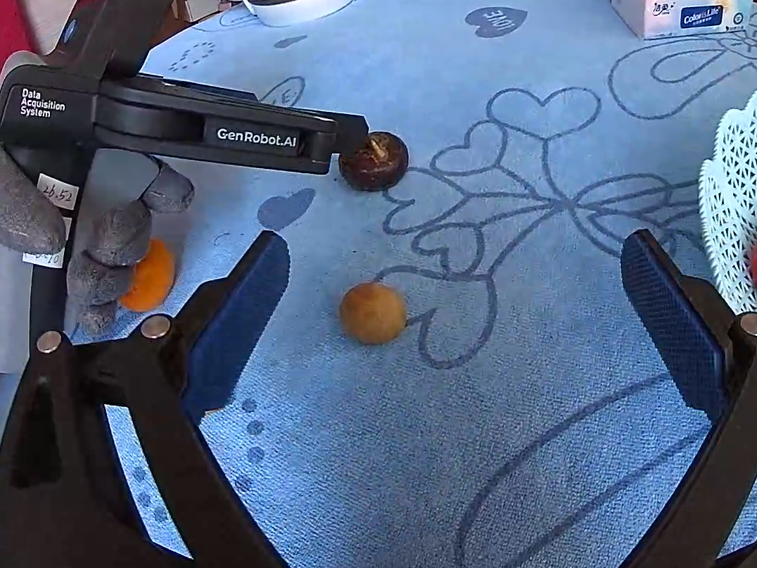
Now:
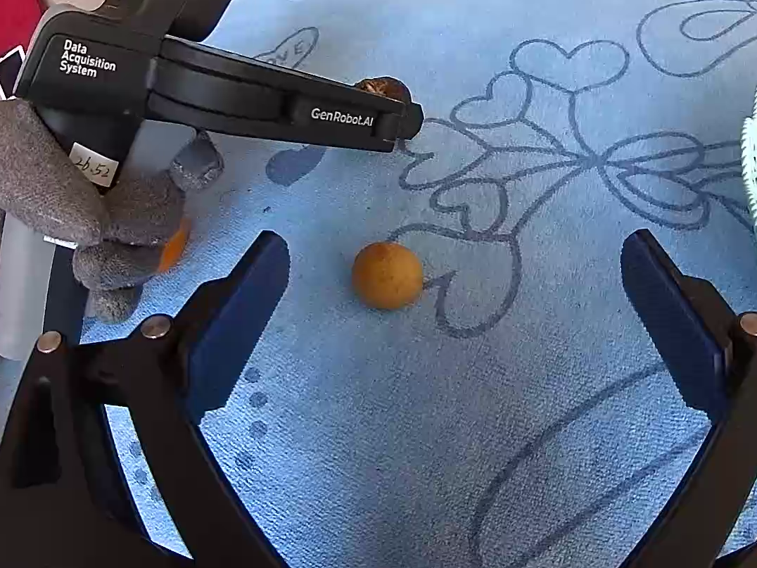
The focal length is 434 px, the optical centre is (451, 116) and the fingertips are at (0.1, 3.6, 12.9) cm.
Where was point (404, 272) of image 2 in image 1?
[388, 310]
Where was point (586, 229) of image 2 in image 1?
[557, 268]
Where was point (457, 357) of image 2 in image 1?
[439, 386]
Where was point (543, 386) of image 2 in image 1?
[519, 411]
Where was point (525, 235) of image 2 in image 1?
[500, 274]
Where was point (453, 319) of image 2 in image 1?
[434, 352]
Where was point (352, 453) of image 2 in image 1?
[344, 474]
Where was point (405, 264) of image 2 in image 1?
[389, 302]
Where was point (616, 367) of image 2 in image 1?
[587, 392]
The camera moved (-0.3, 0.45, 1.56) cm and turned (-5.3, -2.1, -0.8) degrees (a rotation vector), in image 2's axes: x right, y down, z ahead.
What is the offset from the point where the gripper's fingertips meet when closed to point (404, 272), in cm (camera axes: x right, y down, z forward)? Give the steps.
Same point in image 1: (388, 310)
Lens distortion: too large to triangulate
Estimated depth ≈ 15.1 cm
Right of the camera ≈ -1.7 cm
Down from the camera ≈ 5.7 cm
From the fingertips = (right, down, depth) - fingertips = (-1.7, 5.7, 15.1) - (0.1, 3.6, 12.9) = (-1.8, 2.1, 2.2) cm
Between the fingers? no
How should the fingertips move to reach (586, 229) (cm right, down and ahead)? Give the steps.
Same point in image 1: (557, 268)
Lens distortion: small
Corrected for the turn = (557, 268) rotated by (5.3, 2.1, 0.8) degrees = (569, 227)
Parallax in x = 569 - 586 = -17 px
Pixels from centre = 569 - 451 = 118 px
Depth = (focal length · move right - pixels from centre · move ahead) / parallax = (434 · (-0.3) - 118 · 1.56) / (-17) = (-130.2 - 184.08) / (-17) = -314.28 / (-17) = 18.5 cm
Right of the camera ≈ 6.1 cm
Down from the camera ≈ 5.1 cm
From the fingertips = (right, down, depth) - fingertips = (6.1, 5.1, 18.5) - (0.1, 3.6, 12.9) = (6.0, 1.5, 5.6) cm
Between the fingers? no
